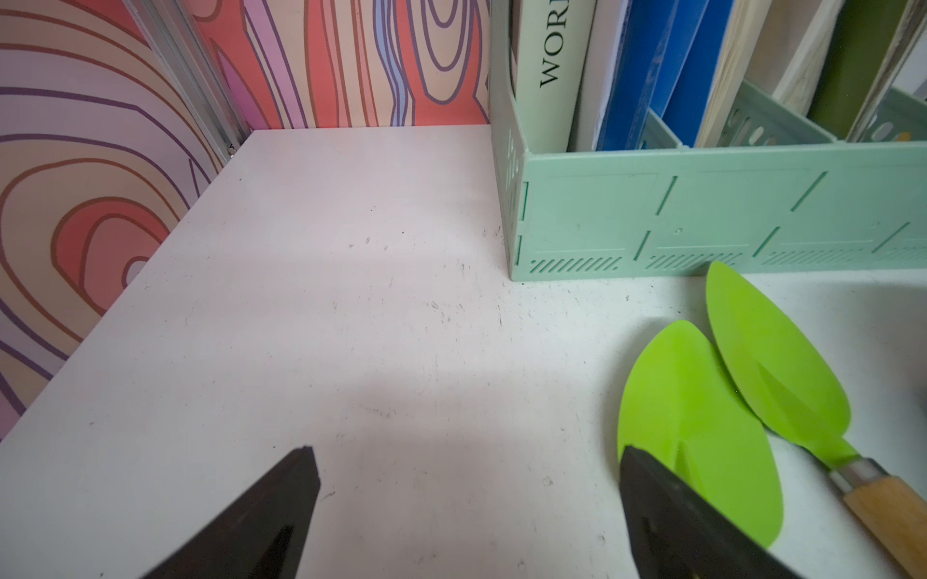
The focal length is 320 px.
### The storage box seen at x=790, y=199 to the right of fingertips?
yes

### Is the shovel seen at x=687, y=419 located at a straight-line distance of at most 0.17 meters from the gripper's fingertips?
yes

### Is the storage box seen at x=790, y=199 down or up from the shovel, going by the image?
up

